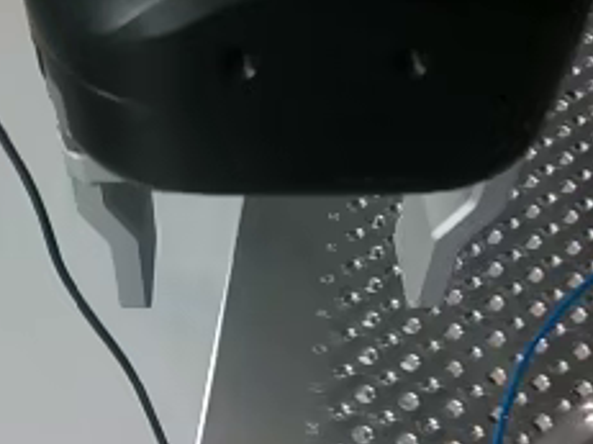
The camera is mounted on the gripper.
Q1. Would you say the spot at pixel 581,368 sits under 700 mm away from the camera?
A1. yes

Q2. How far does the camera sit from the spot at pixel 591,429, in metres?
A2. 0.207

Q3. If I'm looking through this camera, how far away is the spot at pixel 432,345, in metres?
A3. 0.388

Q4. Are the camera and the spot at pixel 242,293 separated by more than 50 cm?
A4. no

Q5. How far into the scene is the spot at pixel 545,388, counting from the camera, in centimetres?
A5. 38.5

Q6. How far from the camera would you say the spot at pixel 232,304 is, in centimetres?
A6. 38.9

